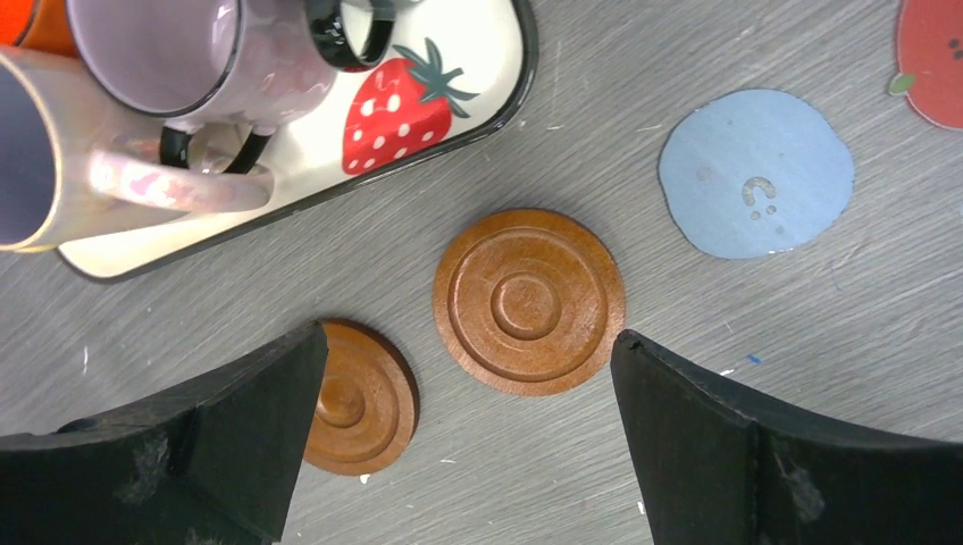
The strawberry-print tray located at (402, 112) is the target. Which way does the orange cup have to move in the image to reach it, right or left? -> right
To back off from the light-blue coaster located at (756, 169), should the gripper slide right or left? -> left
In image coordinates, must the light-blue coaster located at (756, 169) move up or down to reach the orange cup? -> up
